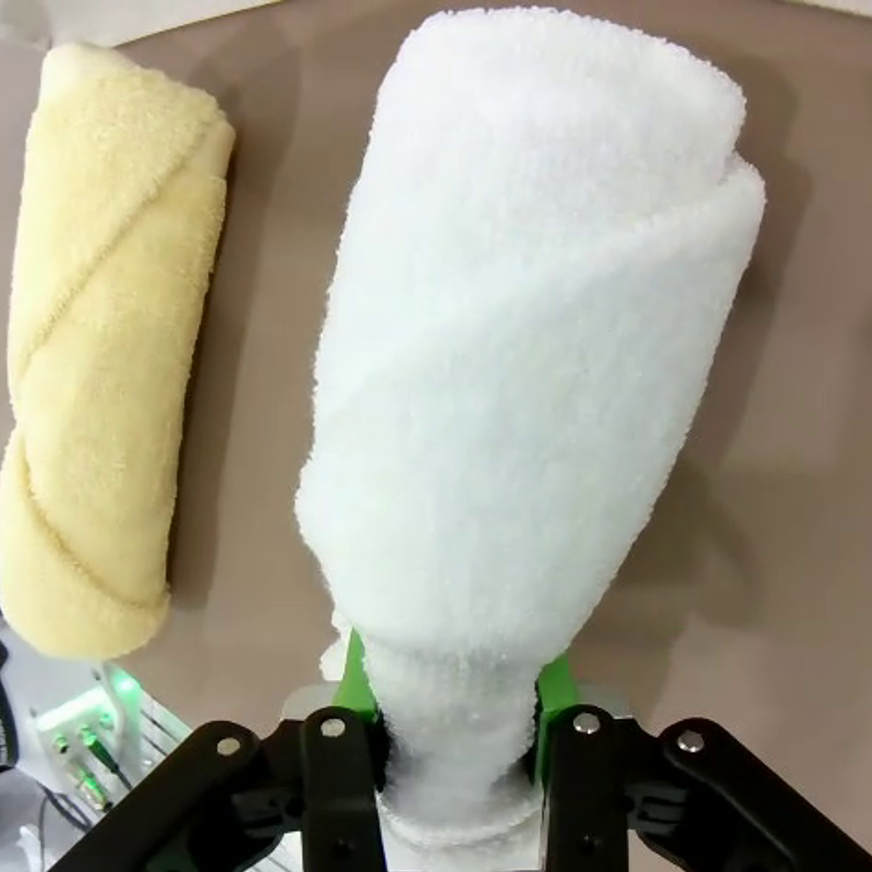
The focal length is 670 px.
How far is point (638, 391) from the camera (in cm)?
10.9
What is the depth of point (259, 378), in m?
0.235
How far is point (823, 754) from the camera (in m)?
0.161
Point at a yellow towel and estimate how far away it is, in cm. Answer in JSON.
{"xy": [111, 351], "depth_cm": 19.7}
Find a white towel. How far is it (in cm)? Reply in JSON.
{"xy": [526, 388], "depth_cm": 10.4}
